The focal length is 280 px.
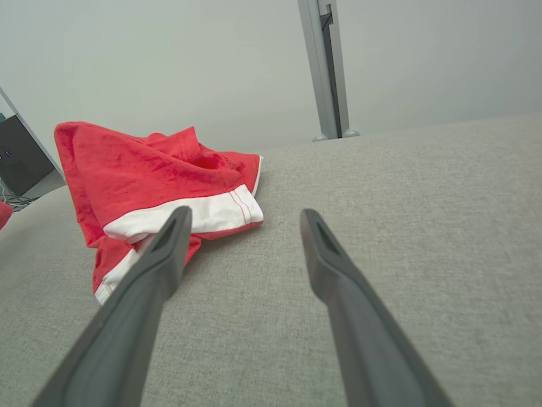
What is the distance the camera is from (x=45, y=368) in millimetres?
192

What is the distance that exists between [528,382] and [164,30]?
2.479ft

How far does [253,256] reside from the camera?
224 millimetres

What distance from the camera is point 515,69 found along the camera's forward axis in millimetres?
503

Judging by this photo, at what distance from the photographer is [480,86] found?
0.533 meters

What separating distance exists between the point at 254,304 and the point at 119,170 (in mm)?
157

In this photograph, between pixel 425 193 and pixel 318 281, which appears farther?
pixel 425 193

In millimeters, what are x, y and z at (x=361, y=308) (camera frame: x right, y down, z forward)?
(22, 26, 70)

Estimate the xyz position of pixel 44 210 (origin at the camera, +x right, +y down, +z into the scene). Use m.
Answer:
(-0.391, 0.012, 0.441)

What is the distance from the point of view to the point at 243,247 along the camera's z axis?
235mm

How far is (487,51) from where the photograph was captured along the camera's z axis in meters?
0.497

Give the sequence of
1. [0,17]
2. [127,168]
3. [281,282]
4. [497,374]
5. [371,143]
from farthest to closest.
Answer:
[0,17] → [371,143] → [127,168] → [281,282] → [497,374]

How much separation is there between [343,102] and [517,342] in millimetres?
558

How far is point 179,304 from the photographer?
0.669ft

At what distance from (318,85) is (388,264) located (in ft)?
1.672

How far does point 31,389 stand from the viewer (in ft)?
0.595

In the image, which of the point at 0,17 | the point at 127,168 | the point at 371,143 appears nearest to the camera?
the point at 127,168

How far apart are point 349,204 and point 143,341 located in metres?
0.211

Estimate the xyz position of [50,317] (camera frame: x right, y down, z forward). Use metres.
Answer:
(-0.198, 0.103, 0.229)

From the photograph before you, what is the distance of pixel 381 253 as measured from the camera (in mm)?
198

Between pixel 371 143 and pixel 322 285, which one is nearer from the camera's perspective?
pixel 322 285

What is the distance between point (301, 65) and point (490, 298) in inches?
21.72
